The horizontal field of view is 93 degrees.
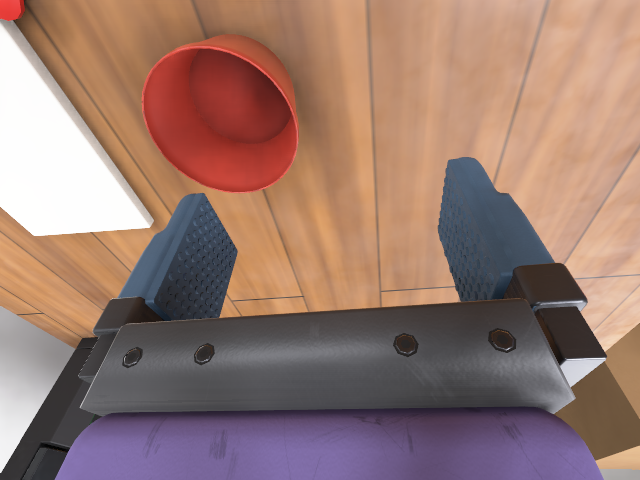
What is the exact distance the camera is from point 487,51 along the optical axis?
0.19 m

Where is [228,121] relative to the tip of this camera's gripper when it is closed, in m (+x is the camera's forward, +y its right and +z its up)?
(0.096, -0.071, 0.077)

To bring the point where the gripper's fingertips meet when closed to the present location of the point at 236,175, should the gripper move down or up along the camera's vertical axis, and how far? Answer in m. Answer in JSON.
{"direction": "up", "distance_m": 0.034}

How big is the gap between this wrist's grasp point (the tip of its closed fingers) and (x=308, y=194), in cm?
14.9

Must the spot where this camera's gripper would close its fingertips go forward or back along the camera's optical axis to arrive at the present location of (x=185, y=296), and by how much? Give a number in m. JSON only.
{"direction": "back", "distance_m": 0.026}

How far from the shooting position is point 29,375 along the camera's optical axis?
78.5 cm

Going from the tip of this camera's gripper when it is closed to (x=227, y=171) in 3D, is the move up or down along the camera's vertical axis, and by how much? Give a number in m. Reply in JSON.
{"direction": "up", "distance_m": 0.037}

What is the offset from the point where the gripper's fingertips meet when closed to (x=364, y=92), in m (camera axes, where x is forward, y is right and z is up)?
(0.080, 0.028, 0.090)

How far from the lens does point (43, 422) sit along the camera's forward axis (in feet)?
1.39

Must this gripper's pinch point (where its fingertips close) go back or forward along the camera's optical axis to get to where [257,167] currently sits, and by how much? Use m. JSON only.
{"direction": "forward", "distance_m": 0.090}

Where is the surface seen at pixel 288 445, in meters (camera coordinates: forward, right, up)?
(0.052, -0.005, -0.035)

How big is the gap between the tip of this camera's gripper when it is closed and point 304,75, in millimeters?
123

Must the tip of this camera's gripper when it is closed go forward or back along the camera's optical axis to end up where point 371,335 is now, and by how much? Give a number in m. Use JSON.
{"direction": "back", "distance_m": 0.068}

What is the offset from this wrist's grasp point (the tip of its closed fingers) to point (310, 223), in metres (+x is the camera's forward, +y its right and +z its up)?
(0.172, -0.012, 0.004)

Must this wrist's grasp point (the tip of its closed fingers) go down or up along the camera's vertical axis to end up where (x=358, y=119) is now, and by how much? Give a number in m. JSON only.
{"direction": "up", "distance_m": 0.077}

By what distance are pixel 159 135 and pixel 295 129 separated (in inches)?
3.30

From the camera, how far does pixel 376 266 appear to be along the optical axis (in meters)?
0.35

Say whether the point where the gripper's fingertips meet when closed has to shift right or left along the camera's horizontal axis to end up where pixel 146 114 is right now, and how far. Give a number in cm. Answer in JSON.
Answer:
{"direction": "left", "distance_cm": 10.1}

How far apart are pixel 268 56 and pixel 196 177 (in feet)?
0.29

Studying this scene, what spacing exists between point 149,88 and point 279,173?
8.5 centimetres
